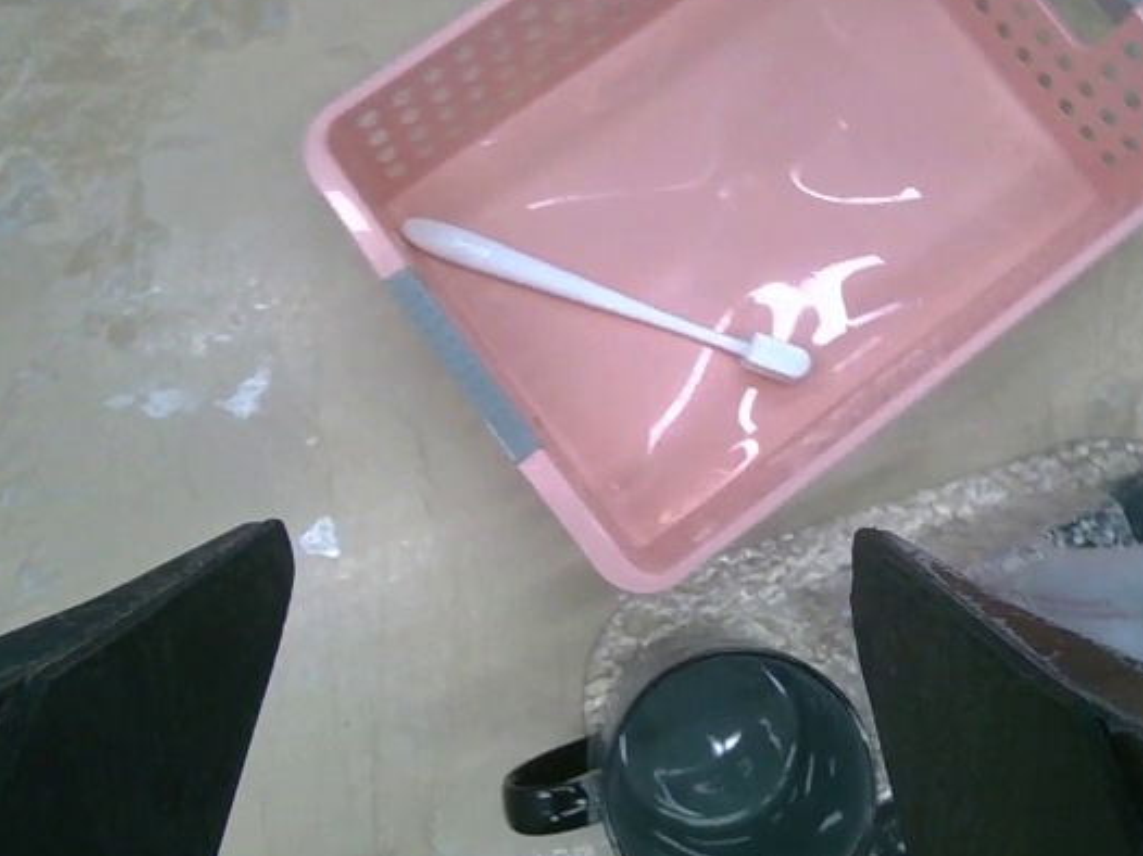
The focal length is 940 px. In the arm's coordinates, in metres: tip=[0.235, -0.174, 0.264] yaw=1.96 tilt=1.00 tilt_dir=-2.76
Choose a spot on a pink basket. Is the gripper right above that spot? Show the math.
Pink basket: pixel (776, 114)
Where the gripper would land: (580, 544)
Error right in the picture ≈ 0.086 m
Error up in the picture ≈ 0.195 m
Picture right, in the arm's axes = (cos(yaw), sin(yaw)) = (cos(1.96), sin(1.96)) = (-0.379, 0.925)
Picture up, in the arm's axes = (-sin(yaw), cos(yaw)) = (-0.925, -0.379)
Move = error right * picture right + error up * picture up = 0.086 * (-0.379, 0.925) + 0.195 * (-0.925, -0.379) = (-0.213, 0.006) m
Goal = tip + move = (0.235, -0.174) + (-0.213, 0.006) = (0.022, -0.168) m
Length of the move = sqrt((-0.213)^2 + 0.006^2) = 0.213 m
Lined up (within 0.02 m)? 0.213 >= 0.02, so no
